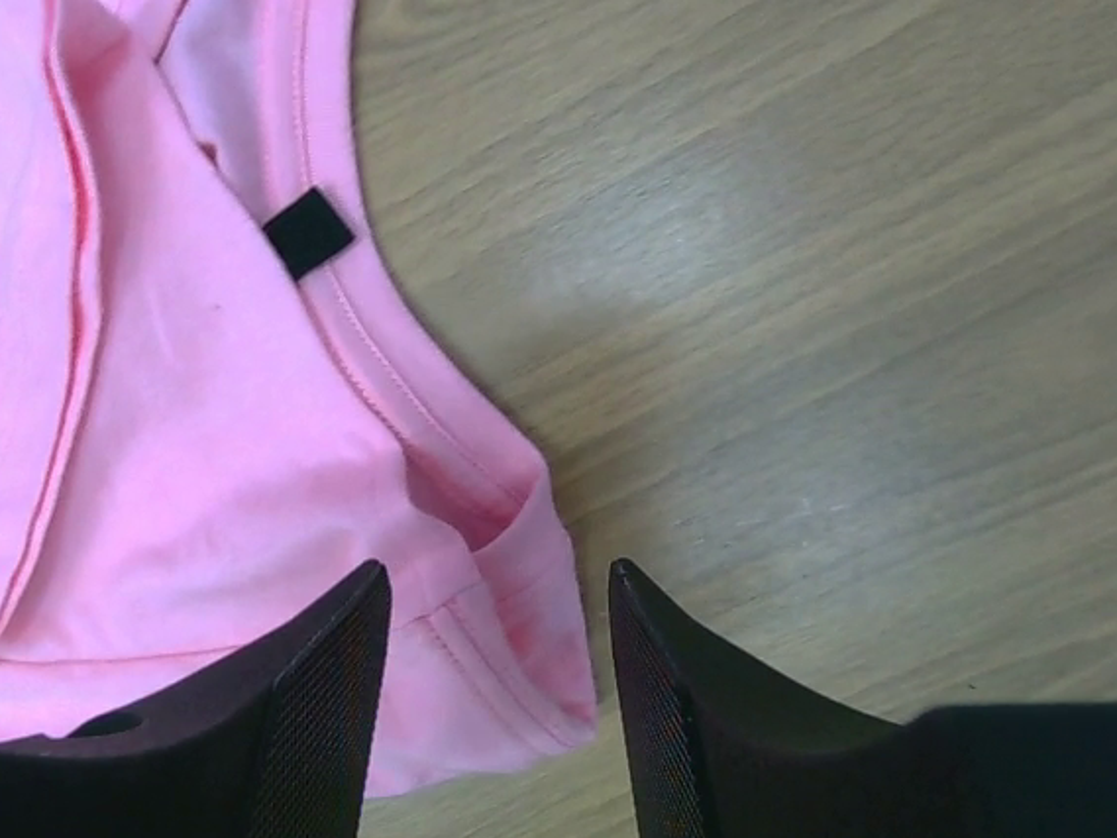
Prompt: In a per-half count of items, which half's total, right or left, does the small black tag at <309, 234> add to?
Response: left

Prompt: Turned upside down by a half turn, would the image show the small black tag at <309, 234> in its left half?
Response: no

